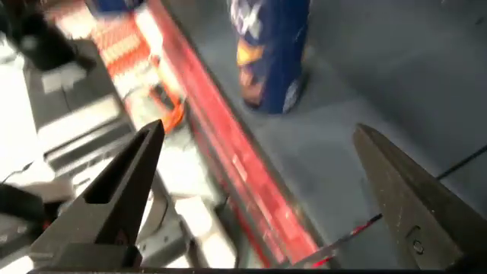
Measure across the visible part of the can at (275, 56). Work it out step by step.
True span ≈ 5.2 cm
Edge pixels: (237, 56), (301, 56)
Apparent span = 301 − 237 = 64 px
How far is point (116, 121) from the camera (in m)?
0.43
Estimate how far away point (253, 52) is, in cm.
18.2
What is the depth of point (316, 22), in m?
0.33
